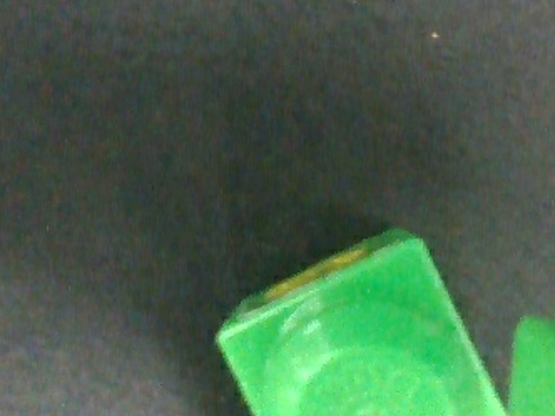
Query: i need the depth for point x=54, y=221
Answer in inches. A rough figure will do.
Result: Point x=54, y=221 sits about 7 in away.
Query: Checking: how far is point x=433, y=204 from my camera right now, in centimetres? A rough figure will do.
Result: It's roughly 17 cm from the lens.
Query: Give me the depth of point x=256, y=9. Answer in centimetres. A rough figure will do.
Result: Around 17 cm.
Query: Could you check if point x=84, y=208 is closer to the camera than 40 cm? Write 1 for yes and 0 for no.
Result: 1
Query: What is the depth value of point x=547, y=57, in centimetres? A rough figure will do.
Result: Estimated at 17 cm.
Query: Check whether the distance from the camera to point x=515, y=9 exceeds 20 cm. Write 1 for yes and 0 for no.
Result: 0
